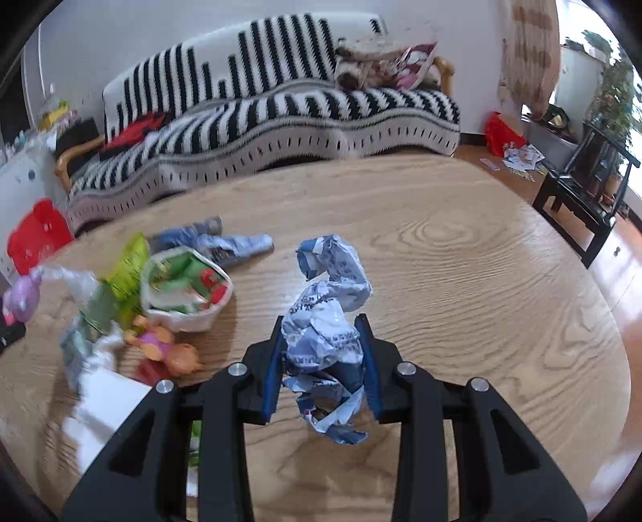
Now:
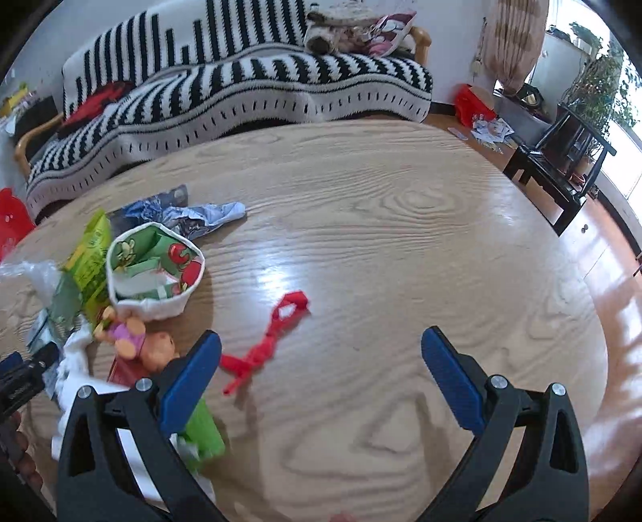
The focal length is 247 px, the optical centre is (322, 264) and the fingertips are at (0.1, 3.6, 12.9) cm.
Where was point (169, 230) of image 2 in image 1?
[201, 256]
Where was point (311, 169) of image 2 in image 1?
[337, 205]
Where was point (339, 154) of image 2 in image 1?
[364, 190]
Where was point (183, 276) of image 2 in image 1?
[211, 297]
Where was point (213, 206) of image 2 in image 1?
[243, 238]
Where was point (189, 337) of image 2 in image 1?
[213, 351]
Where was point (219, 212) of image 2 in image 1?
[248, 243]
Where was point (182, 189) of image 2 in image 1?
[216, 220]
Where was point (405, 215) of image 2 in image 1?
[424, 248]
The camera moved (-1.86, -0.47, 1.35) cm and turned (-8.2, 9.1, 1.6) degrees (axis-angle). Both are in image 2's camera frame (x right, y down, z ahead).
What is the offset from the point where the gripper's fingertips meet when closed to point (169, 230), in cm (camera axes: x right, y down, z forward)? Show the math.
In image 1: (201, 256)
Lens distortion: too large to triangulate
Depth: about 17.4 cm
Right of the camera: about -12.6 cm
Down from the camera: about -2.8 cm
Offset = (right, down, depth) - fingertips = (-12.6, -2.8, 17.4) - (0.1, 3.6, 12.9) = (-12.7, -6.4, 4.5) cm
Between the fingers? no
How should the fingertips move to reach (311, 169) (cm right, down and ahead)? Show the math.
In image 1: (337, 205)
Lens distortion: small
Corrected for the turn = (337, 205) rotated by (8.2, -9.1, -1.6) degrees = (295, 166)
Disparity in x = 295 - 311 = -16 px
Pixels from centre = 295 - 322 = -27 px
Depth = (focal length * move right - pixels from centre * move ahead) / disparity = (247 * (-1.86) - (-27) * 1.35) / (-16) = (-459.42 - (-36.45)) / (-16) = -422.97 / (-16) = 26.4 cm
Right of the camera: about -1.1 cm
Down from the camera: about -10.7 cm
Offset = (right, down, depth) - fingertips = (-1.1, -10.7, 26.4) - (0.1, 3.6, 12.9) = (-1.2, -14.3, 13.5) cm
Between the fingers? no
